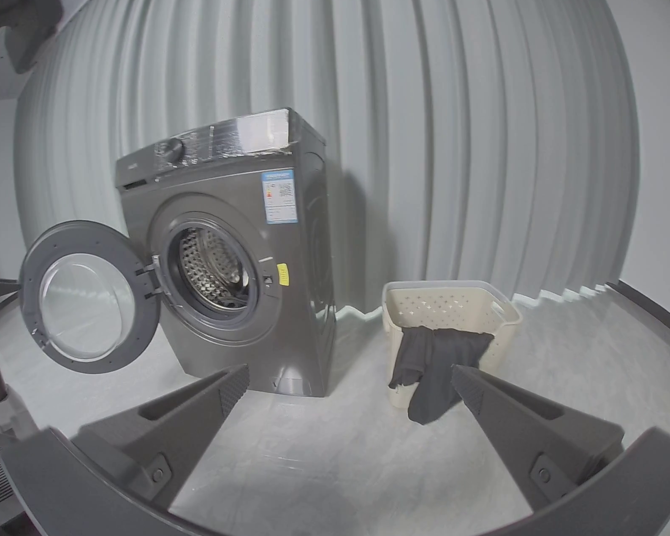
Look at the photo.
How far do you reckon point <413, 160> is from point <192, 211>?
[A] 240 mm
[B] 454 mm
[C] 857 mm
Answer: C
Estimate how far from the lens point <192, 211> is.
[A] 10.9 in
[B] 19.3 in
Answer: B
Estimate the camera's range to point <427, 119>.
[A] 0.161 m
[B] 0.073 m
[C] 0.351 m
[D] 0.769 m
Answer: D
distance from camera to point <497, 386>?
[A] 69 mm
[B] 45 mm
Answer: A
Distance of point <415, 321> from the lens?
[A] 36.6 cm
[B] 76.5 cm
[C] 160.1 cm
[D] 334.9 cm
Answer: B
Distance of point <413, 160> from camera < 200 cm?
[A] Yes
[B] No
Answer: A
